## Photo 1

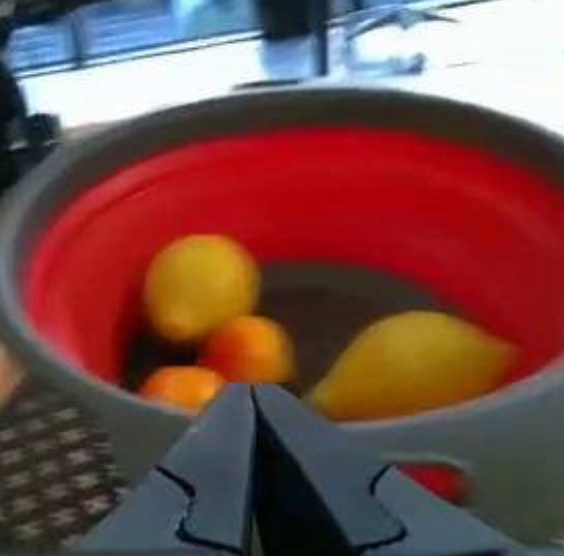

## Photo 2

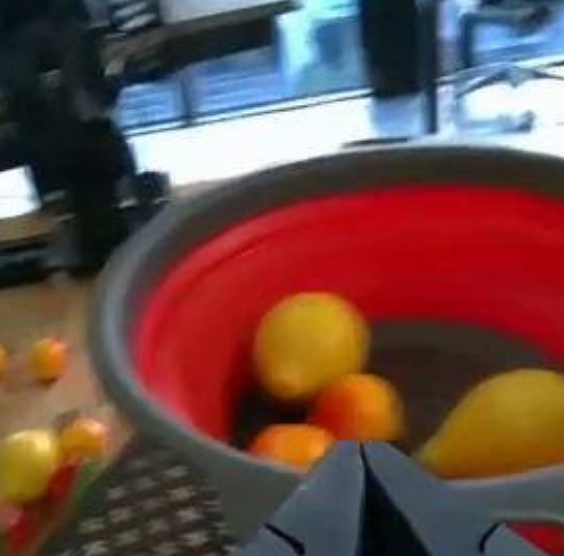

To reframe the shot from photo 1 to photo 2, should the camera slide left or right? left
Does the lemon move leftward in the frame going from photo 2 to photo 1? yes
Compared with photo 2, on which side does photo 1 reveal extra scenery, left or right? right
